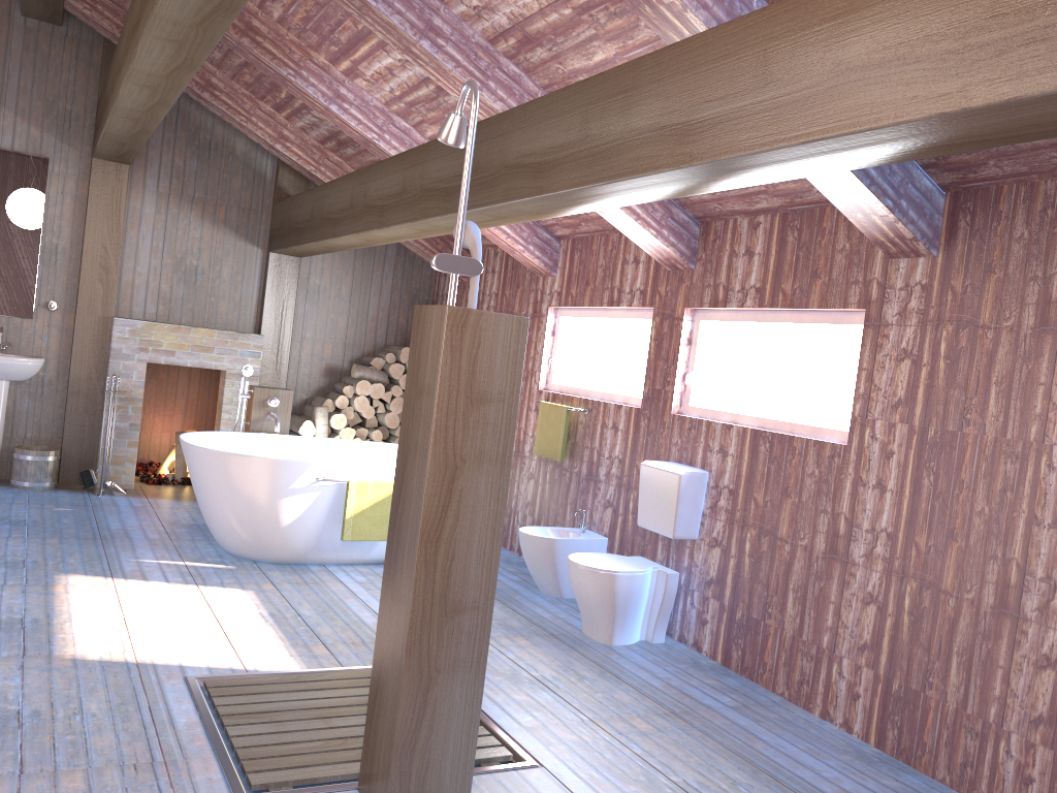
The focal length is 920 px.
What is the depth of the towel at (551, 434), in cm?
598.9
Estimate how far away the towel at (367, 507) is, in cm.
533.6
